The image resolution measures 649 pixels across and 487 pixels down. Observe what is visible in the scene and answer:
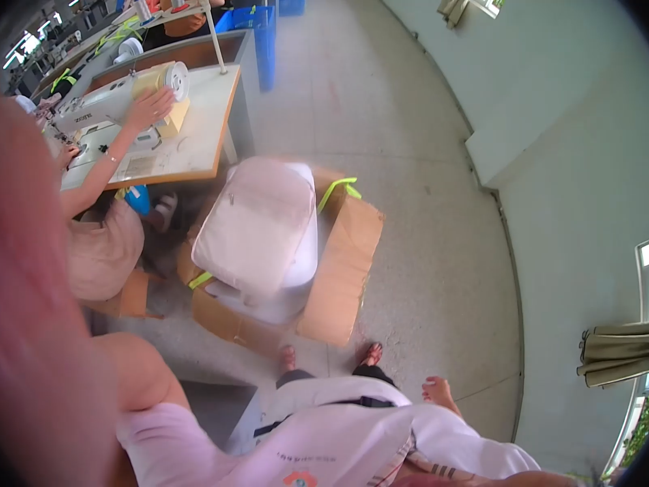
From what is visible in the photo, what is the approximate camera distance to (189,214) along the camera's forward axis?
1.22 metres

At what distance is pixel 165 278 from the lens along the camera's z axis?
47.20 inches

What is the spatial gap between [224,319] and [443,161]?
5.575 ft

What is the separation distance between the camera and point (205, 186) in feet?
3.99

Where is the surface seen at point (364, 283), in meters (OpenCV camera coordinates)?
(0.151, 0.150, 0.926)

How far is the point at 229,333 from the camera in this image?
33.40 inches

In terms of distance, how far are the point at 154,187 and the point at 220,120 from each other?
81.4cm

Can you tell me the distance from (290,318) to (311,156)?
104.8 cm

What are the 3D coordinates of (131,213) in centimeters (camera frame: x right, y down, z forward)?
(-75.4, -11.5, 75.3)

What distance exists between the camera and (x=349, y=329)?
2.859 feet

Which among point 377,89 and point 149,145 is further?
point 377,89

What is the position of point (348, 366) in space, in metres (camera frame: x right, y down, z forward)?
(0.127, 0.641, 1.184)

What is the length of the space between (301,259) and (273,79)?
5.885 ft

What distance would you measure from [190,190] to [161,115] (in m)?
0.82

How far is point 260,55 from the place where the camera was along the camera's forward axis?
165.9 cm

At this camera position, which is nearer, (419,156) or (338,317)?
(338,317)

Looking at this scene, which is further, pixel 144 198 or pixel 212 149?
pixel 144 198

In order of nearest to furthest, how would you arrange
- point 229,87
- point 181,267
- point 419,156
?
point 229,87 → point 181,267 → point 419,156

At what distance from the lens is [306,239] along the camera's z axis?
669 mm

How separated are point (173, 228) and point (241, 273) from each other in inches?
34.60

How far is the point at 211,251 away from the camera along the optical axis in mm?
641

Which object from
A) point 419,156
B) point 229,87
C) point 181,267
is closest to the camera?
point 229,87

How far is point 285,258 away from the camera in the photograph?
2.132ft
